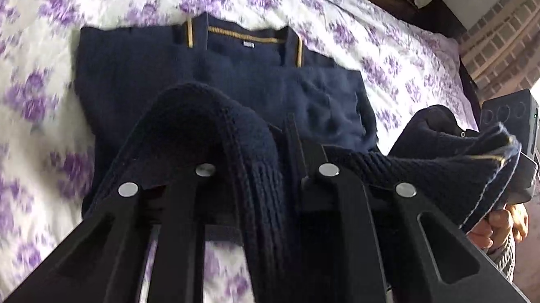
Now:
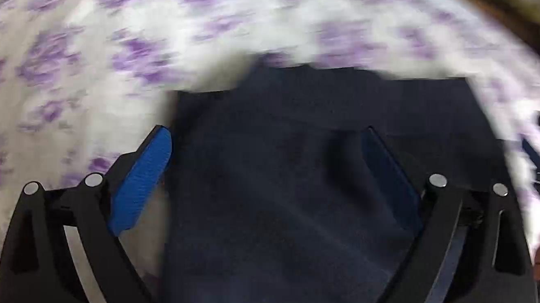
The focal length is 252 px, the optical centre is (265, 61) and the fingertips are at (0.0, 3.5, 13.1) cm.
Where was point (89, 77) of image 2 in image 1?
[22, 24]
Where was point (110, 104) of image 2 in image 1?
[39, 38]
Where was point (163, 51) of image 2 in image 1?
[73, 3]
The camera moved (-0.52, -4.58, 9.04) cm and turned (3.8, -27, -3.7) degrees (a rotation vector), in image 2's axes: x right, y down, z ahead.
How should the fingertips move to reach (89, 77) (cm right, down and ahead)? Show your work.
Match in image 1: (22, 24)
Lens distortion: too large to triangulate
Depth by eye ≈ 14.5 cm
Right of the camera ≈ -12.4 cm
Down from the camera ≈ 1.2 cm
From the fingertips = (right, down, depth) − fingertips = (-12.4, 1.2, 14.5) − (0.0, 3.5, 13.1) = (-12.4, -2.3, 1.4) cm
Would closing now pinch that exact spot? no
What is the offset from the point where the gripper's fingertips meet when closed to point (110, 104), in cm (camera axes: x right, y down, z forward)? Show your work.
Match in image 1: (39, 38)
Lens distortion: too large to triangulate
Depth by eye ≈ 14.0 cm
Right of the camera ≈ -10.2 cm
Down from the camera ≈ 2.8 cm
From the fingertips = (right, down, depth) − fingertips = (-10.2, 2.8, 14.0) − (0.0, 3.5, 13.1) = (-10.2, -0.7, 0.9) cm
Would closing now pinch that exact spot? no
